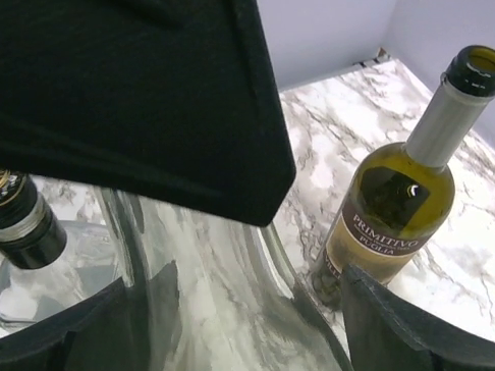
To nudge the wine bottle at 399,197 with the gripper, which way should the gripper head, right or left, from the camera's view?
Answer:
Right.
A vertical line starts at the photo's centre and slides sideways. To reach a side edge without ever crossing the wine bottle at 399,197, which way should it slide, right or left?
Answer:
Left.
